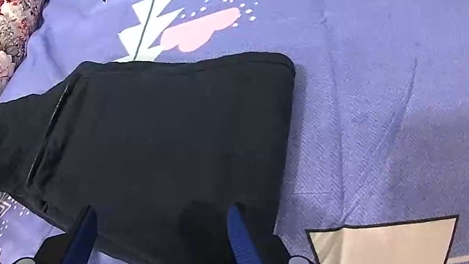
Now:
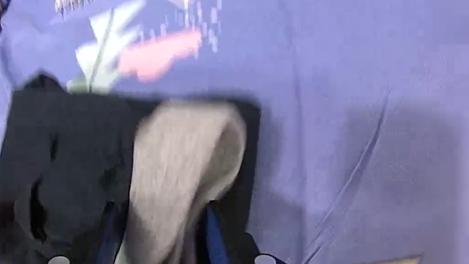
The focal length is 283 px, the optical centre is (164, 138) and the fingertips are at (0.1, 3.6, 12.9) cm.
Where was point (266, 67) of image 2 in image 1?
[300, 35]
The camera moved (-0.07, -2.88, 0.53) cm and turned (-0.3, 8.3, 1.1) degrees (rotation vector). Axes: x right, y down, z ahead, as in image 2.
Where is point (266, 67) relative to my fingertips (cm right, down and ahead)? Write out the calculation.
Match in image 1: (300, 35)
Lens distortion: too large to triangulate
Depth ≈ 20.1 cm
Right of the camera ≈ 7.8 cm
Down from the camera ≈ -5.4 cm
Offset = (right, down, depth) − fingertips = (7.8, -5.4, 20.1) − (0.1, 3.6, 12.9) = (7.7, -9.0, 7.2) cm
Between the fingers? no
